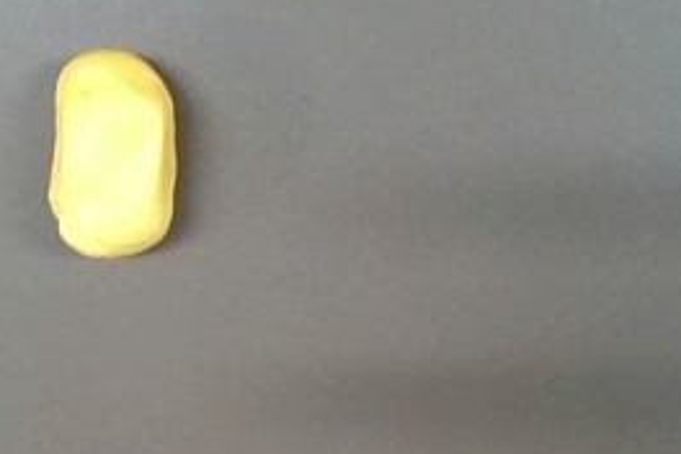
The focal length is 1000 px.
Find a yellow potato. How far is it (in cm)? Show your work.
Location: (117, 114)
Opposite edges: (108, 257), (120, 49)
Apparent span = sqrt((120 - 108)^2 + (257 - 49)^2) = 208 px
Physical span: about 9.1 cm
Distance from the camera = focal length * physical span / apparent span = 1000 * 9.1 / 208 = 43.8 cm
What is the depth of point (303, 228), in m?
0.484
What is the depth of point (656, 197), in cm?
47.4
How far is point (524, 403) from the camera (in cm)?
50.4
